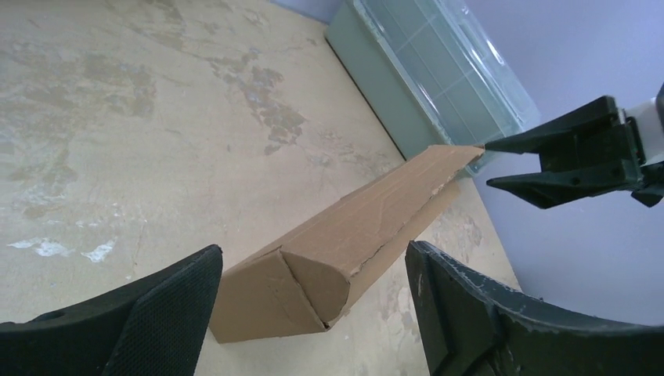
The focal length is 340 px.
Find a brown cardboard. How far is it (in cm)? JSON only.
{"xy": [289, 290], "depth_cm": 22.2}
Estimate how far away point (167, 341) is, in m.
0.10
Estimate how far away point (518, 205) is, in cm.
81.5
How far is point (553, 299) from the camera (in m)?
0.76
